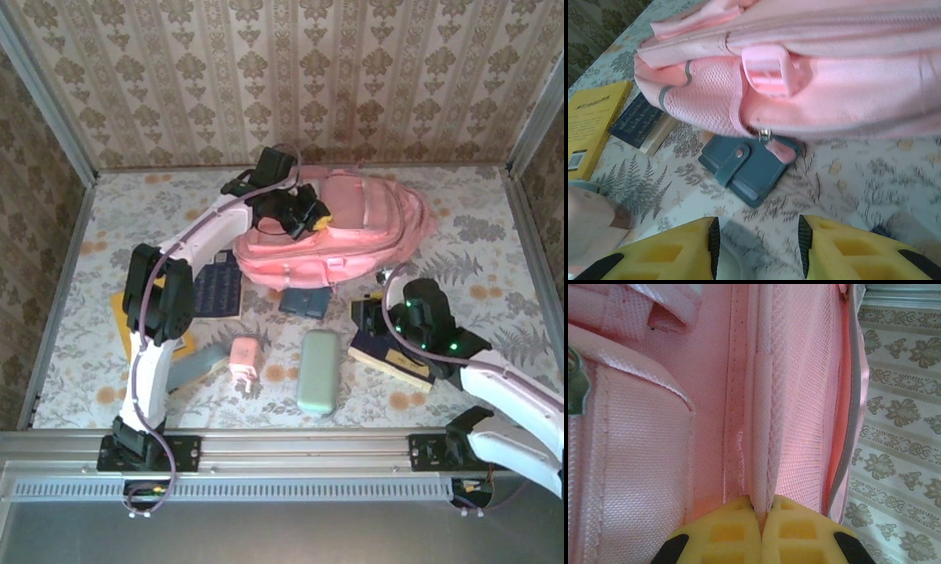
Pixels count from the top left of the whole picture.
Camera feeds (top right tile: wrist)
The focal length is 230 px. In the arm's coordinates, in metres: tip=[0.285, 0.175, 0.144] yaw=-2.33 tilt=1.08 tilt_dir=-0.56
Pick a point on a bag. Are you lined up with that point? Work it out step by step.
Bag: pixel (830, 87)
Spot straight below the gripper: (811, 261)
Offset right in the picture ≈ 0.043 m
Offset up in the picture ≈ 0.077 m
Picture right, in the arm's axes = (cos(yaw), sin(yaw)) = (cos(-2.33), sin(-2.33)) = (-0.688, -0.725)
Picture up, in the arm's axes = (-sin(yaw), cos(yaw)) = (0.725, -0.688)
Move = offset right * picture right + offset up * picture up = 0.043 * (-0.688, -0.725) + 0.077 * (0.725, -0.688) = (0.026, -0.084) m
New position = tip + move = (0.285, 0.175) + (0.026, -0.084) = (0.311, 0.091) m
Distance to move = sqrt(0.026^2 + (-0.084)^2) = 0.088 m
Lined up (within 0.02 m)? 0.088 >= 0.02, so no
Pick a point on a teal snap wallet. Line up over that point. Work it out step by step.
Teal snap wallet: pixel (746, 169)
Spot straight below the gripper: (811, 261)
Offset right in the picture ≈ -0.053 m
Offset up in the picture ≈ 0.091 m
Picture right, in the arm's axes = (cos(yaw), sin(yaw)) = (cos(-2.33), sin(-2.33)) = (-0.688, -0.725)
Picture up, in the arm's axes = (-sin(yaw), cos(yaw)) = (0.725, -0.688)
Move = offset right * picture right + offset up * picture up = -0.053 * (-0.688, -0.725) + 0.091 * (0.725, -0.688) = (0.102, -0.024) m
New position = tip + move = (0.285, 0.175) + (0.102, -0.024) = (0.387, 0.151) m
Distance to move = sqrt(0.102^2 + (-0.024)^2) = 0.105 m
Already lined up (within 0.02 m)? 0.105 >= 0.02, so no
